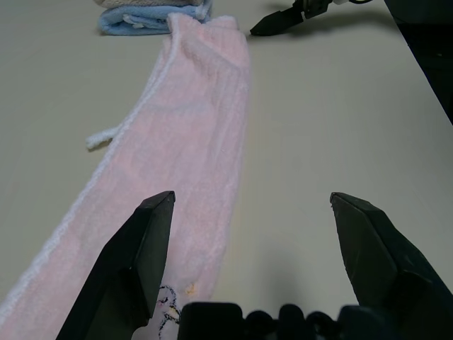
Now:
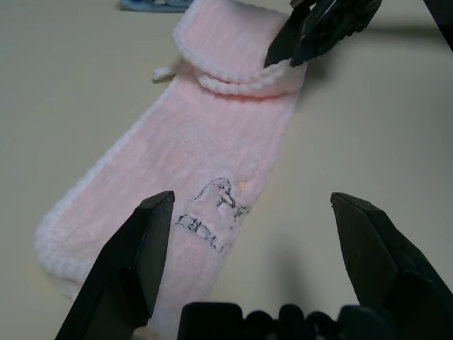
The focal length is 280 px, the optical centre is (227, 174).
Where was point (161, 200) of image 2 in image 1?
on the gripper
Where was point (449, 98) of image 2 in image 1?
[412, 113]
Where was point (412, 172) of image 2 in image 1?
[378, 190]
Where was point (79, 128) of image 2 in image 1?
[58, 165]
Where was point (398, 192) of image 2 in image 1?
hidden
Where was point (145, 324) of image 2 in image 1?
on the gripper
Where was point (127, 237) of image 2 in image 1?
on the gripper
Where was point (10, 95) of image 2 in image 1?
out of view
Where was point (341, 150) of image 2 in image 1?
[311, 172]
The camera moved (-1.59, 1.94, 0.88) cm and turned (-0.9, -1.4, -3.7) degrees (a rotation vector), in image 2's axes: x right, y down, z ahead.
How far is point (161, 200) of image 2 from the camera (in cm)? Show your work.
In image 1: it moves with the camera, so can't triangulate
Depth by eye ≈ 10.4 cm
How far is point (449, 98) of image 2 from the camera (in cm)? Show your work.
In image 1: (412, 113)
Lens distortion: small
Corrected for the turn = (412, 113) rotated by (0.9, 1.4, 3.7) degrees = (426, 120)
Shift in x = 426 - 449 = -23 px
Pixels from centre = 426 - 227 = 199 px
Depth = (focal length · move right - pixels from centre · move ahead) / shift = (280 · (-1.59) - 199 · 0.88) / (-23) = (-445.2 - 175.12) / (-23) = -620.32 / (-23) = 27.0 cm
